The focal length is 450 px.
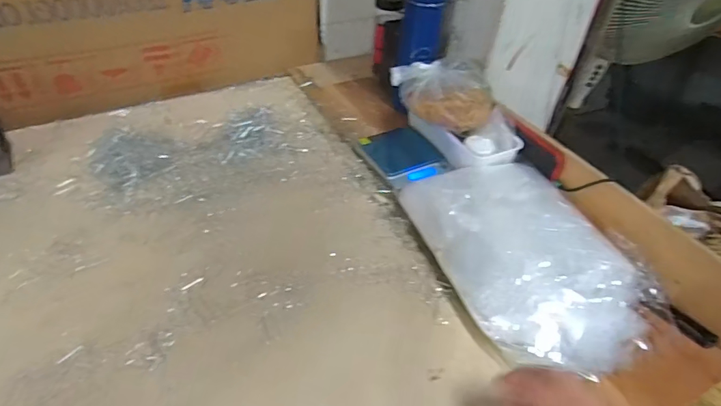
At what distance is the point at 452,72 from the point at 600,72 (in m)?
0.710

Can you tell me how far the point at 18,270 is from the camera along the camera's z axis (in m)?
0.514

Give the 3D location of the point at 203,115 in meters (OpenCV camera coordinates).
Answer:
(-0.271, -0.152, 0.772)

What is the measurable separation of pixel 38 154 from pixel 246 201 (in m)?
0.339

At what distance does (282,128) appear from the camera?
74.2cm

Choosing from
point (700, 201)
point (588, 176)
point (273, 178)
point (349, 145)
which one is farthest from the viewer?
point (700, 201)

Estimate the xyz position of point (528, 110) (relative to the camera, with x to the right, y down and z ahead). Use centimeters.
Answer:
(29.9, -16.4, 79.3)

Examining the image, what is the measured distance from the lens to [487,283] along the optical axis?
486mm

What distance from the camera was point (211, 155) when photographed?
678mm

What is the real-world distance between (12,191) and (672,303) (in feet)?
2.777

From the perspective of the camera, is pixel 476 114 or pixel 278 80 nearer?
pixel 476 114

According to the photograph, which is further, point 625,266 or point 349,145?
point 349,145

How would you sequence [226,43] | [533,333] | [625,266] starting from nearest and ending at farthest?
[533,333] < [625,266] < [226,43]

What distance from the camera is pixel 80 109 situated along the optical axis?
30.21 inches

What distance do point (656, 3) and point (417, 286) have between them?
2.467 ft

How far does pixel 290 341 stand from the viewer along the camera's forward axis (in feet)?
1.522

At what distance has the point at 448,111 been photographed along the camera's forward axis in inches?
25.03

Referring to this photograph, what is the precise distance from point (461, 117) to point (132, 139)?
476 mm

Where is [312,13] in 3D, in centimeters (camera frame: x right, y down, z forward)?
(-9.2, -36.1, 85.1)

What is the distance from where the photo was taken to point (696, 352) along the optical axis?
478 mm

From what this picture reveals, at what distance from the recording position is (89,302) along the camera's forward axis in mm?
485

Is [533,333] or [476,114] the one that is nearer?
[533,333]

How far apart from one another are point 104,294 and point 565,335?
0.491 m
